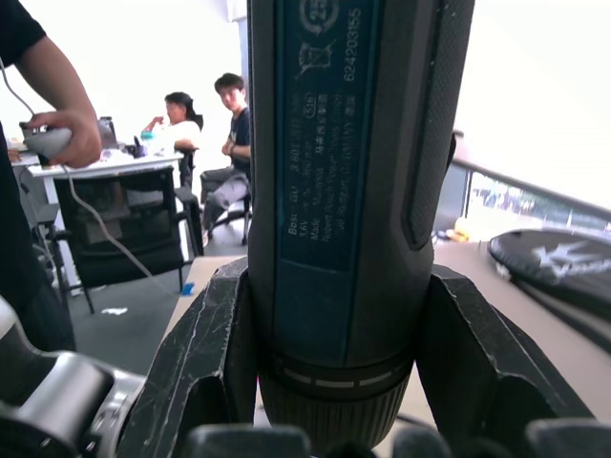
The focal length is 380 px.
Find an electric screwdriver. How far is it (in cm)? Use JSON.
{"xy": [355, 78], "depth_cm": 5.6}
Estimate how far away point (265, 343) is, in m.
0.078
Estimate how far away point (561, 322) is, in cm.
52.0
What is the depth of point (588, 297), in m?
0.529
